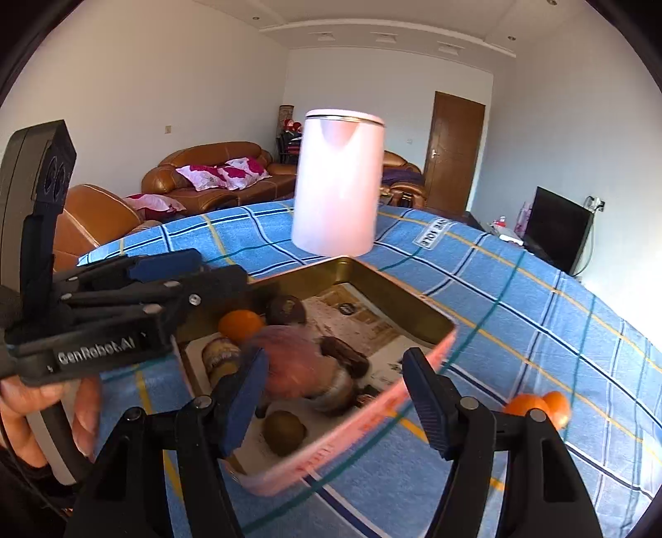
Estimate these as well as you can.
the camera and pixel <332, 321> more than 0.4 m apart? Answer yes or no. No.
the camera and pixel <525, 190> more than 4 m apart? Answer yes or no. No.
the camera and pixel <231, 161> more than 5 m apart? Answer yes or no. No.
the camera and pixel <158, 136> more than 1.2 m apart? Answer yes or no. Yes.
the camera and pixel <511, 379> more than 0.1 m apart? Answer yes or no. Yes.
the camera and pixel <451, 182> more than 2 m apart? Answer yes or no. Yes.
